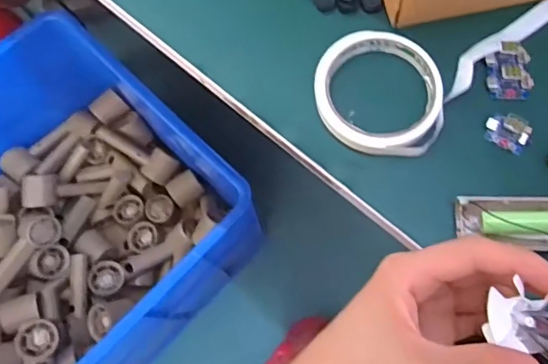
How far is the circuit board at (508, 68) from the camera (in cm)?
39.1
